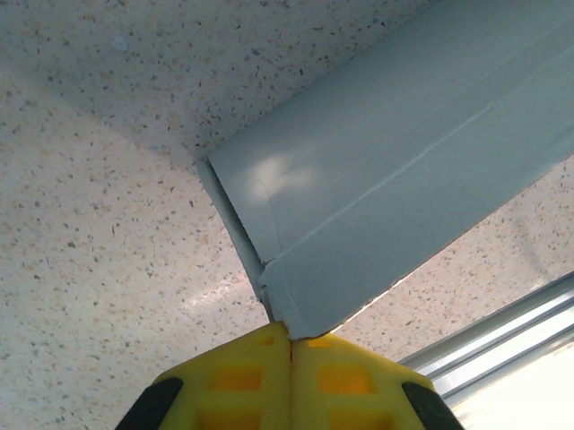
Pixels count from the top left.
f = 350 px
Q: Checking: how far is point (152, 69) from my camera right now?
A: 19.1 cm.
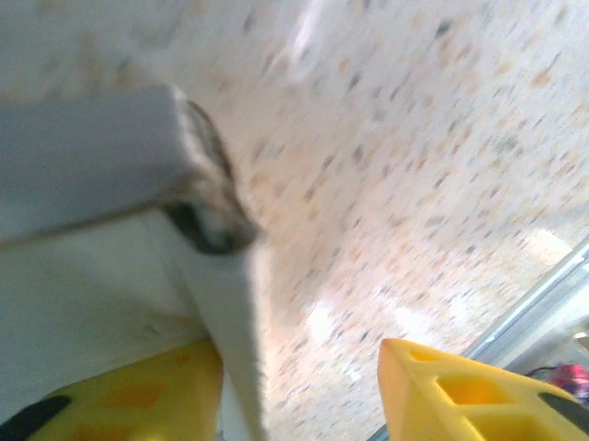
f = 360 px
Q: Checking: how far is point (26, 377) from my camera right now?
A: 7.5 cm.
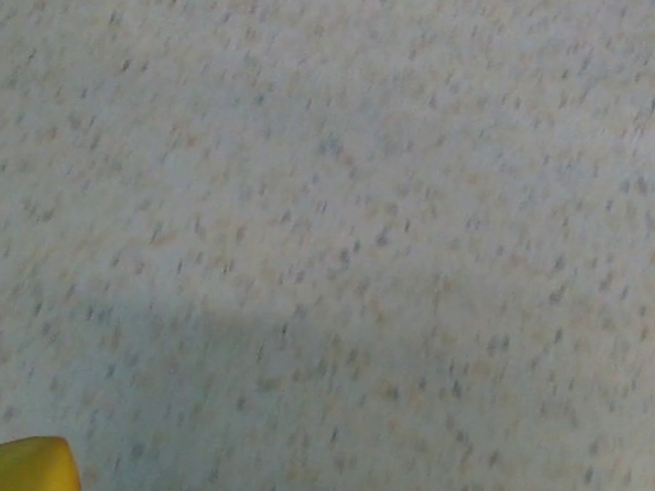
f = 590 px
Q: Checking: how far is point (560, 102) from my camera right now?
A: 20.3 cm.
